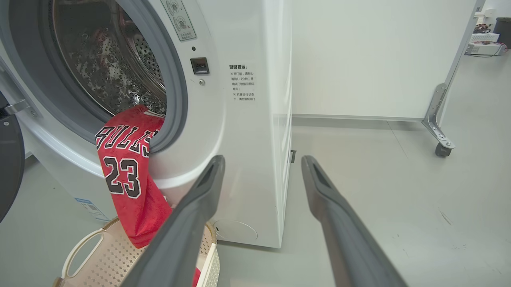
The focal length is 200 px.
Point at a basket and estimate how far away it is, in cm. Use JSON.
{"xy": [103, 269], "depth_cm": 43.2}
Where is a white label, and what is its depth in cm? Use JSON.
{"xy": [242, 75], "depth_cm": 23.8}
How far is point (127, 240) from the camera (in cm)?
48.7
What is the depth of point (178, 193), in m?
0.412
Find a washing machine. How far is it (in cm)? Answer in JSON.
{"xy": [185, 57], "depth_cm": 25.6}
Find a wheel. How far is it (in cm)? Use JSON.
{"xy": [442, 152], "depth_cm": 71.0}
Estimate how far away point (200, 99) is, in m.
0.289
